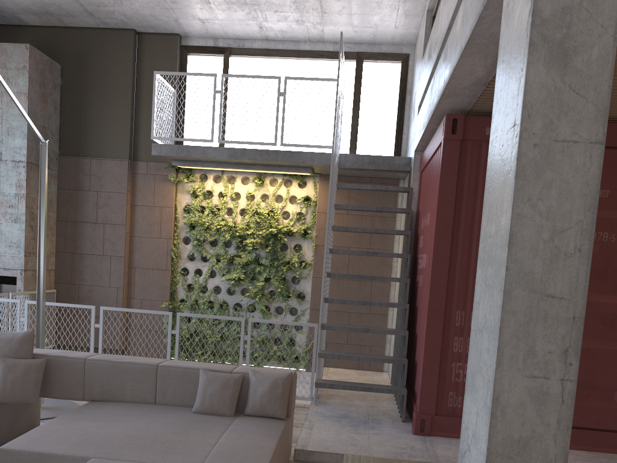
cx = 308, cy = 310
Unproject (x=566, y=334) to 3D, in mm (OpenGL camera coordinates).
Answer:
(1059, -95, -2172)

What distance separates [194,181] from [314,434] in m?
5.08

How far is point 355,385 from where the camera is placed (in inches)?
223

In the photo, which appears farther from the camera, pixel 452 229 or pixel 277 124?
pixel 277 124

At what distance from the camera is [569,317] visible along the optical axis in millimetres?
2165

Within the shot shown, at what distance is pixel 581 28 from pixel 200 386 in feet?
11.0

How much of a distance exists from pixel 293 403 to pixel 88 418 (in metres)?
1.59

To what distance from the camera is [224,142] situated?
24.3ft

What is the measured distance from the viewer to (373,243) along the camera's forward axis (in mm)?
8146

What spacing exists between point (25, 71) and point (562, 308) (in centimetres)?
814

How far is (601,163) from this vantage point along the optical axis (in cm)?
211

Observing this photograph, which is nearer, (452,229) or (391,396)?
(452,229)

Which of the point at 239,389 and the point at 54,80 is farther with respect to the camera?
the point at 54,80

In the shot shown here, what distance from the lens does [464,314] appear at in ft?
16.8

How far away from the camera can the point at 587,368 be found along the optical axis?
16.5 feet

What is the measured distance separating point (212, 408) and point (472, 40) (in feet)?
10.5

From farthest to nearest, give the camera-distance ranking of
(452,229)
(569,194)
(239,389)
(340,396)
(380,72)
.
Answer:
(380,72) > (340,396) > (452,229) > (239,389) > (569,194)

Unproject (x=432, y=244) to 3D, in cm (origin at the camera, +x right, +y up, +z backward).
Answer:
(126, 68, -536)

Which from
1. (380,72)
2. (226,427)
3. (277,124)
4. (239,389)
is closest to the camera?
(226,427)

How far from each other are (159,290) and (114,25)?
411 centimetres

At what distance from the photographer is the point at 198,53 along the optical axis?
8.35m

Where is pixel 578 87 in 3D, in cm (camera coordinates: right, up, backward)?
(107, 89, -209)

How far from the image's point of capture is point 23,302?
25.4 feet
